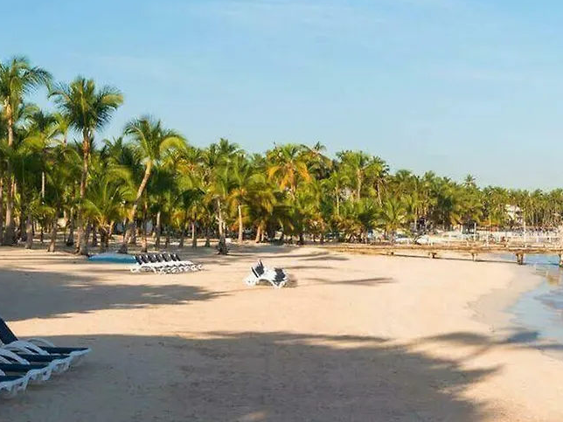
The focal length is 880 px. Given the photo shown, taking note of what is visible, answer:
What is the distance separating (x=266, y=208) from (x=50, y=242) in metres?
21.5

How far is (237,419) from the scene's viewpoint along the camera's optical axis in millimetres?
11599

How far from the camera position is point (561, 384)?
1605 cm

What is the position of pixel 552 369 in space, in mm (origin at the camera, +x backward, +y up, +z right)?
(-17828, -3195, 5524)

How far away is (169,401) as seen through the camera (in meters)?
12.4

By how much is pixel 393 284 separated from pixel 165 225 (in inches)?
1488

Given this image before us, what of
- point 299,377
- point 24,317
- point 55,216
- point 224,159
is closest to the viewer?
point 299,377

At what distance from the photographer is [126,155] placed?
172 ft

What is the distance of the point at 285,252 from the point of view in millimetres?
61451

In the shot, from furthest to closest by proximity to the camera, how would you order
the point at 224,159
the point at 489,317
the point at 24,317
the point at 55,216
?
the point at 224,159, the point at 55,216, the point at 489,317, the point at 24,317

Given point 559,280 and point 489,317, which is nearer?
point 489,317

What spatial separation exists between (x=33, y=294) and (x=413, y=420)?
1530 cm

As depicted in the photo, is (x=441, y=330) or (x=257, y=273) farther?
(x=257, y=273)

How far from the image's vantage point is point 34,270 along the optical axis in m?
33.0

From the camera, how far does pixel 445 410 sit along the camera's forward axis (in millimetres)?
13158

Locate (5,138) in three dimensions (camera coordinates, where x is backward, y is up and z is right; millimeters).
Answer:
(-55080, 4542, -16587)

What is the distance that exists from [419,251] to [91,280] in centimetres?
4755

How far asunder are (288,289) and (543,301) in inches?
512

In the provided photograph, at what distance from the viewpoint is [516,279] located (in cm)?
4981

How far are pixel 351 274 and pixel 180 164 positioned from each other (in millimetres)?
29811

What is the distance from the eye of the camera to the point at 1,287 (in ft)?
85.5

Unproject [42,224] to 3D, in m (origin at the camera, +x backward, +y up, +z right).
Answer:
(-61.70, -0.78, -15.97)

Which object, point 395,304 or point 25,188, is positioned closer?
point 395,304
